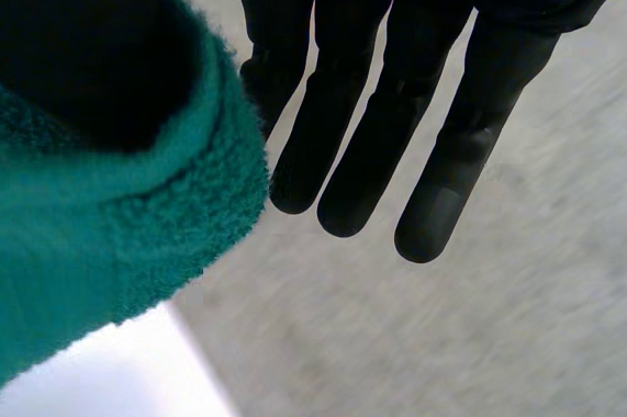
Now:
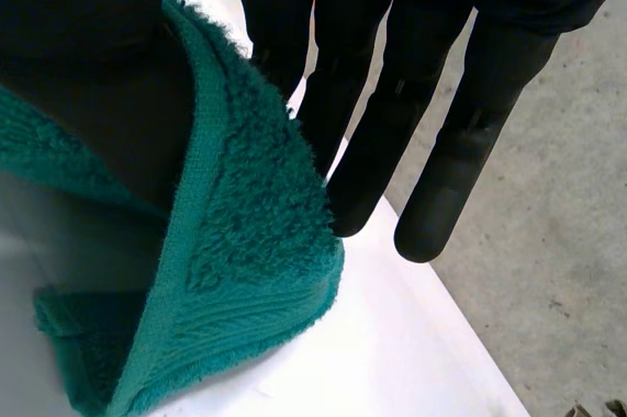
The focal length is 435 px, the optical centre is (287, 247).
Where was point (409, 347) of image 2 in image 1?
out of view
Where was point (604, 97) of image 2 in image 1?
[319, 236]
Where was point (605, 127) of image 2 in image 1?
[320, 259]
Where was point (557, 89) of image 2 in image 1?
[289, 227]
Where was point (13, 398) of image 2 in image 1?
out of view
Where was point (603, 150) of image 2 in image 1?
[319, 276]
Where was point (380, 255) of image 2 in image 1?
[124, 369]
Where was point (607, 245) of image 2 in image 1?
[325, 347]
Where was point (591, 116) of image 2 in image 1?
[311, 250]
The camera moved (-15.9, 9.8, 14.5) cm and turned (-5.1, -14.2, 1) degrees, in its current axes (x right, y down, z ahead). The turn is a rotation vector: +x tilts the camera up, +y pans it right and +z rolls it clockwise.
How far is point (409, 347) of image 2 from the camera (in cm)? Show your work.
In image 1: out of view, so can't triangulate
Depth by eye ≈ 36.8 cm
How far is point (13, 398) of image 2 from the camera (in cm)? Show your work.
In image 1: out of view, so can't triangulate
Depth by eye ≈ 12.1 cm
